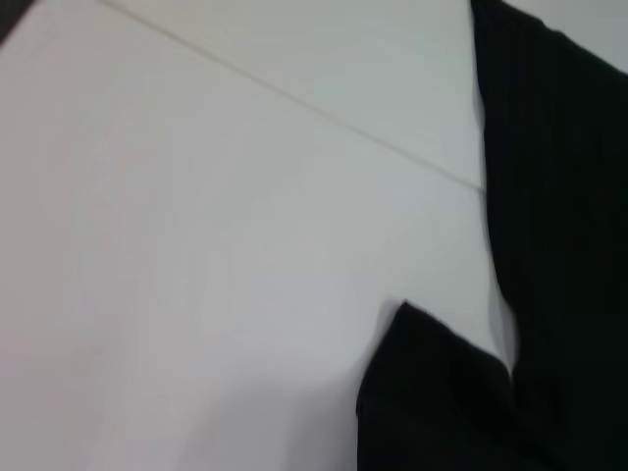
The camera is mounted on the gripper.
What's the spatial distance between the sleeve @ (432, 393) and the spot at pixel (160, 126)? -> approx. 19 cm
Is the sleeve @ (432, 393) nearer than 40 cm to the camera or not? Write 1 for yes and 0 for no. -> 1
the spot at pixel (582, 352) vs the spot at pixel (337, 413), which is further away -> the spot at pixel (582, 352)
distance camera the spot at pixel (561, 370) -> approx. 33 cm
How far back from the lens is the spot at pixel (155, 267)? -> approx. 25 cm
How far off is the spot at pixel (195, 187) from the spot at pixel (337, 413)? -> approx. 12 cm
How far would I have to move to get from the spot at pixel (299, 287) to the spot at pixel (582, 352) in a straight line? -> approx. 18 cm
